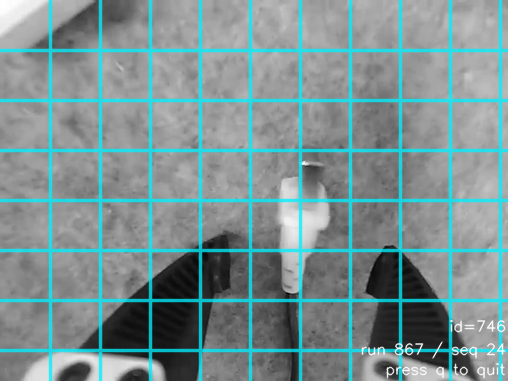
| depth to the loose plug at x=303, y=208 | 10.3 centimeters |
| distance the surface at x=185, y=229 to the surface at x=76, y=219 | 3.3 centimeters |
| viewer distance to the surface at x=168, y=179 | 11.4 centimeters |
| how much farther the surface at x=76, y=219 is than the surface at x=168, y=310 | 2.0 centimeters |
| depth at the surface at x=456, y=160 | 13.3 centimeters |
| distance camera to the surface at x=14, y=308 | 11.6 centimeters |
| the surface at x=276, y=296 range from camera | 13.5 centimeters |
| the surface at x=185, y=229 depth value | 12.0 centimeters |
